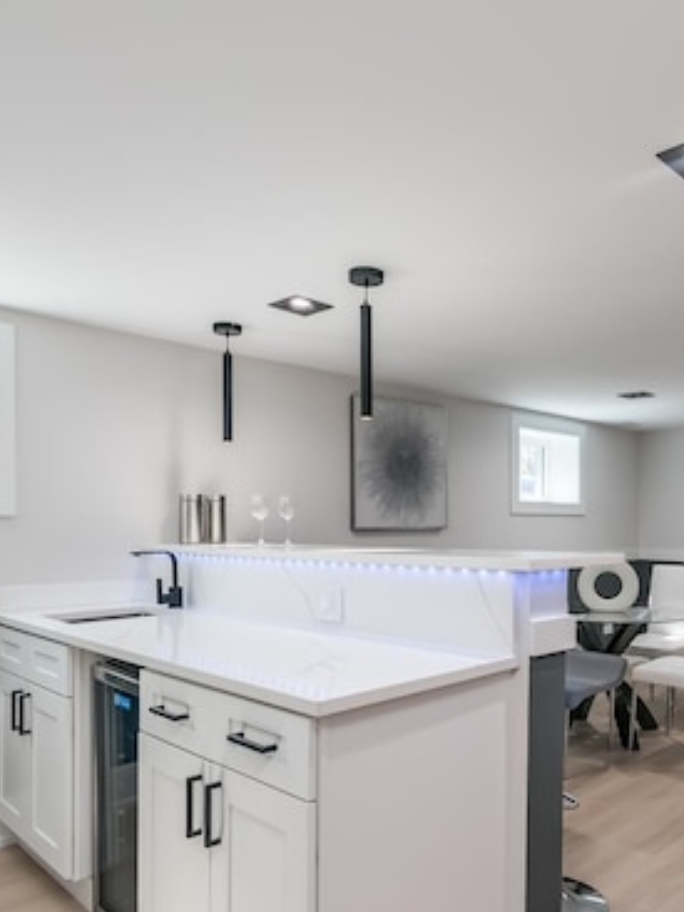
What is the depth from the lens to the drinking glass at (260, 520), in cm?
372.1
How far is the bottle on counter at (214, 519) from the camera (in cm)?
360.0
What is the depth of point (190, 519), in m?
3.572
